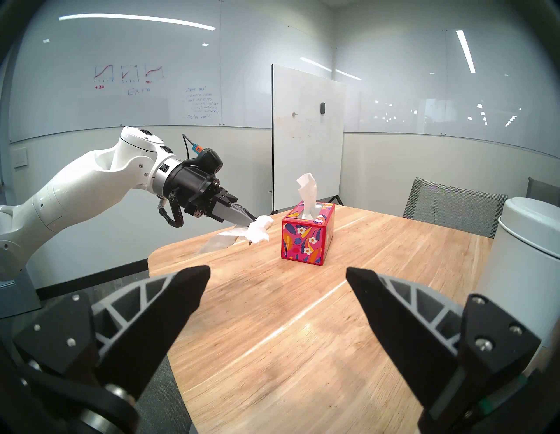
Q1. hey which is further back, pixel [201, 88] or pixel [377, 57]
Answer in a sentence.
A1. My answer is pixel [377, 57].

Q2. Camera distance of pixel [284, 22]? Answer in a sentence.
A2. The depth is 2.08 metres.

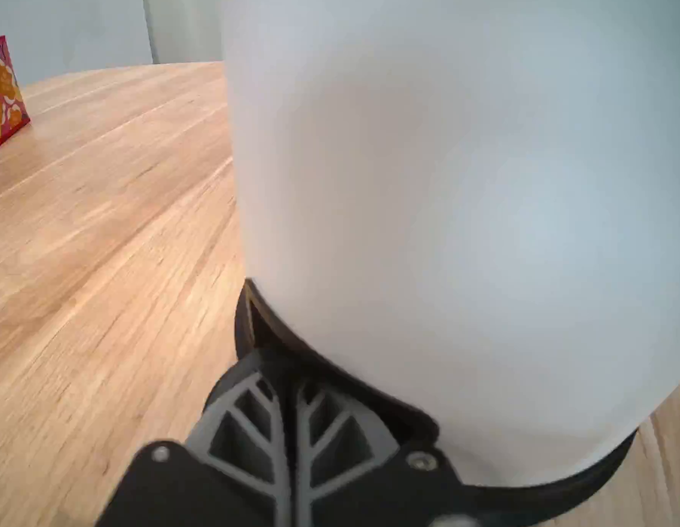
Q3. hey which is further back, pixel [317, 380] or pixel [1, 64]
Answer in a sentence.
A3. My answer is pixel [1, 64].

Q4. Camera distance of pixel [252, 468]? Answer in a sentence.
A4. The depth is 0.08 metres.

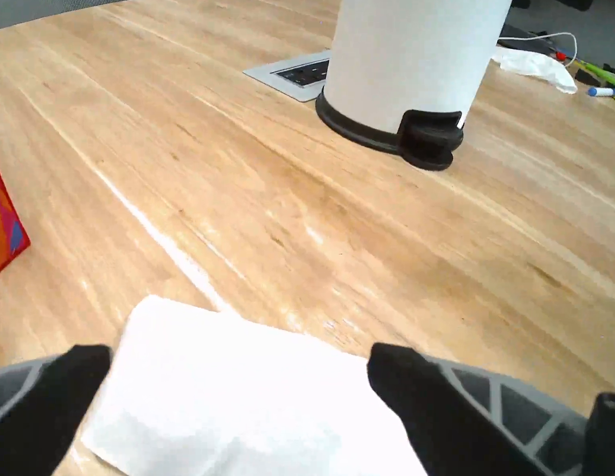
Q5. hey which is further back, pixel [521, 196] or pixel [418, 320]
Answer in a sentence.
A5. My answer is pixel [521, 196].

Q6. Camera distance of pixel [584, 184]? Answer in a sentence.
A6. The depth is 0.47 metres.

